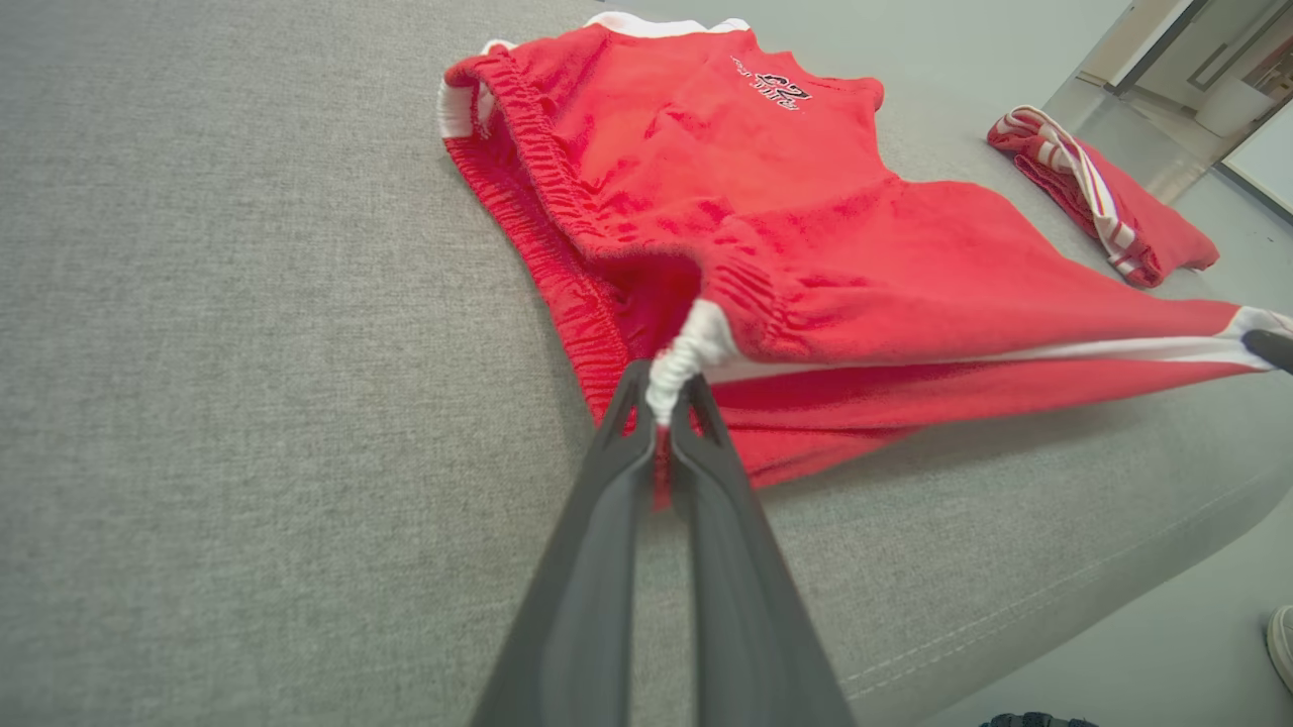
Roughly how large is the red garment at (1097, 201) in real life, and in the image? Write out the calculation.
Real size ≈ 17.0 cm
Opposite edges: (999, 121), (1178, 267)
Size in the image = √((1178 - 999)² + (267 - 121)²) = 231 px
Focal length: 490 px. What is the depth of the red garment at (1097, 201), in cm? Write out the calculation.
Depth = focal length · real size / size in the image = 490 · 17.0 / 231 = 36.1 cm
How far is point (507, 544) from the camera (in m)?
0.133
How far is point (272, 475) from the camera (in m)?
0.123
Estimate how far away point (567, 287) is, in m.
0.171
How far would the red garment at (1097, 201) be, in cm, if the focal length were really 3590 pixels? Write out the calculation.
Depth = focal length · real size / size in the image = 3590 · 17.0 / 231 = 264.2 cm
